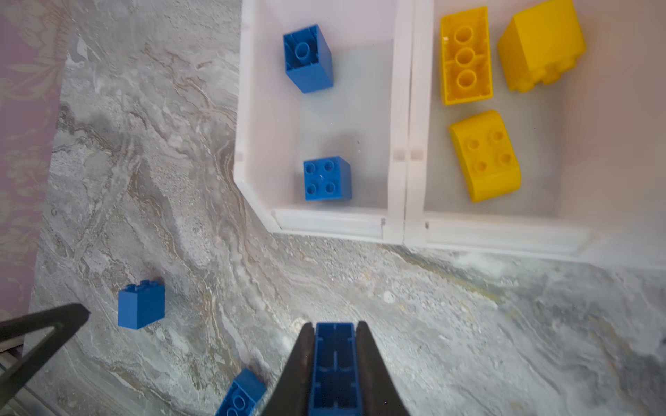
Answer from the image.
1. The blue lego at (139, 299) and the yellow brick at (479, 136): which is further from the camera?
The blue lego is further away.
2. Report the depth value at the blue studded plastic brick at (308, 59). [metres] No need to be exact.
Estimated at 0.20 metres.
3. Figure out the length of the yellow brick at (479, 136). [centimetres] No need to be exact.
Roughly 6 centimetres at its longest.
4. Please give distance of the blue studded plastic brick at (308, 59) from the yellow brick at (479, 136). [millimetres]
~149 millimetres
